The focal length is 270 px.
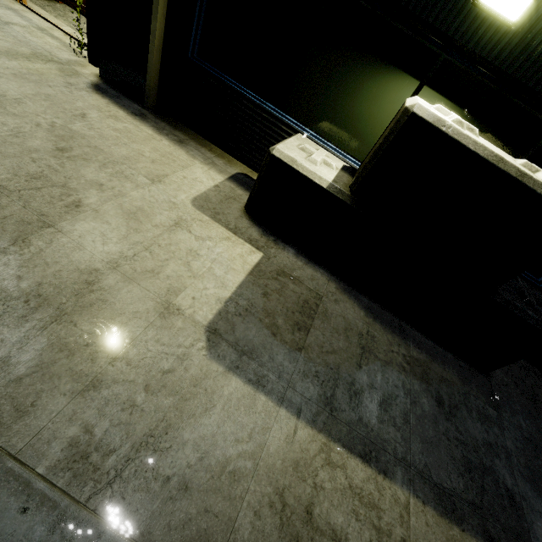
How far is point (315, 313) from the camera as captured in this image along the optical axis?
3.04 m

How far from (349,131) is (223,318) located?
315 centimetres

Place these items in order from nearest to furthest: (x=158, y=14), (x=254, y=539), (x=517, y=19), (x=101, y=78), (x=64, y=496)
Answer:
(x=64, y=496), (x=254, y=539), (x=517, y=19), (x=158, y=14), (x=101, y=78)

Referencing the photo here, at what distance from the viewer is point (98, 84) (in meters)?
4.32

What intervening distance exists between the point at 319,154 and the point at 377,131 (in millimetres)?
1048

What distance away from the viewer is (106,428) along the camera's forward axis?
1668 millimetres

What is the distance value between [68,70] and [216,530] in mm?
6013

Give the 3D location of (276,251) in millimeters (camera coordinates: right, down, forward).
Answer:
(70, -254, 3465)

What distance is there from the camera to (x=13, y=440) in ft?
4.85

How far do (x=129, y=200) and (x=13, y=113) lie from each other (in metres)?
1.73

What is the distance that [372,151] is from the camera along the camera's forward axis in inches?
118

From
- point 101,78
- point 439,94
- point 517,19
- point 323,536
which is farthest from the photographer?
point 101,78

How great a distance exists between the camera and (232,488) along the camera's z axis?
1736mm

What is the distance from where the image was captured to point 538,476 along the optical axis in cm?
285

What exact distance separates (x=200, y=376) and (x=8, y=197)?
232cm

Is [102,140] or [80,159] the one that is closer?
[80,159]

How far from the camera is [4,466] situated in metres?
1.39

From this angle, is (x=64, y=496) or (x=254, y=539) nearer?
(x=64, y=496)

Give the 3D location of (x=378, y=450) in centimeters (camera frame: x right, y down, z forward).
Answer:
(91, 153, 231)

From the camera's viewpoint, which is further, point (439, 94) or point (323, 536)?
point (439, 94)

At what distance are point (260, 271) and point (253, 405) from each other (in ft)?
4.72

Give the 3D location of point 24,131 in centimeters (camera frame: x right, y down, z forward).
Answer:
(-272, -154, 299)

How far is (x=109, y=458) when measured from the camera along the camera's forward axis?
159 centimetres
